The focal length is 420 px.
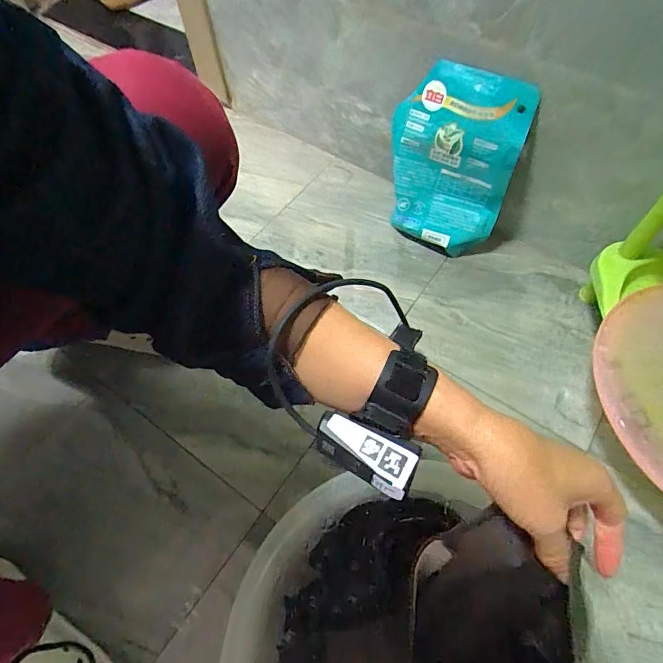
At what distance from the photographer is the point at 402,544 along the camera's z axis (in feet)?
1.285

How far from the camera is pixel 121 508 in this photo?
524 millimetres

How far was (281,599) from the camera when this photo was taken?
392 millimetres

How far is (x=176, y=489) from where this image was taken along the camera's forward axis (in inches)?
20.98

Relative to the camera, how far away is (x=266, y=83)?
830mm

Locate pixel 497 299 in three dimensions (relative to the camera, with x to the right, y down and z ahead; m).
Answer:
(0.265, -0.051, 0.662)

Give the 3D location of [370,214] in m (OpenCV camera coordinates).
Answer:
(0.072, -0.217, 0.769)

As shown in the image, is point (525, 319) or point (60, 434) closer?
point (60, 434)

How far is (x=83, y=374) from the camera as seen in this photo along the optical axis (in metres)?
0.613

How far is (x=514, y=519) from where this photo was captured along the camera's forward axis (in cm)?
26.5

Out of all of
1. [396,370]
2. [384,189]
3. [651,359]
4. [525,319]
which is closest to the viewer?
[396,370]

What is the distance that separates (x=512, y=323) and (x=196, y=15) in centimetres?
85.3

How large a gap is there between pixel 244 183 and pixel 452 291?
17.95 inches

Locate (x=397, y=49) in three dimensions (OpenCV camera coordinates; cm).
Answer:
(9.9, -42.4, 62.4)

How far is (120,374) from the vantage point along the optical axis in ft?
2.009

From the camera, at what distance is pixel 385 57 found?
25.24 inches

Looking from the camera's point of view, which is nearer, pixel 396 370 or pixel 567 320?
pixel 396 370

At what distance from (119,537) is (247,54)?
0.854 meters

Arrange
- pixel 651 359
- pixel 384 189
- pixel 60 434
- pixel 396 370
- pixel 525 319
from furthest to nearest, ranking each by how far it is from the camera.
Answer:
pixel 384 189 → pixel 525 319 → pixel 60 434 → pixel 651 359 → pixel 396 370

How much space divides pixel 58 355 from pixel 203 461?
28.6 cm

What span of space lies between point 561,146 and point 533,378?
0.321 meters

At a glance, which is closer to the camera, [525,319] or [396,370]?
[396,370]

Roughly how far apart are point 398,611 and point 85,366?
0.530 meters
